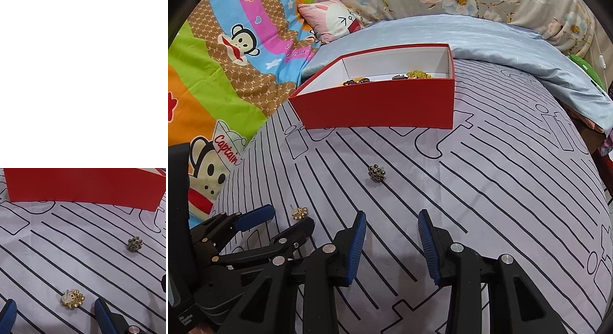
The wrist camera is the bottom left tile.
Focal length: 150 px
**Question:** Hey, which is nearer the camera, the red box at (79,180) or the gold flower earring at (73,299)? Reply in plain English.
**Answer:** Of the gold flower earring at (73,299) and the red box at (79,180), the one nearer the lens is the gold flower earring.

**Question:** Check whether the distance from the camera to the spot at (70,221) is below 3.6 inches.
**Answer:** Nope.

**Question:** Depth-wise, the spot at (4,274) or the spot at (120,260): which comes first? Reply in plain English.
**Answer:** Looking at the spot at (4,274) and the spot at (120,260), the camera sits closer to the spot at (4,274).

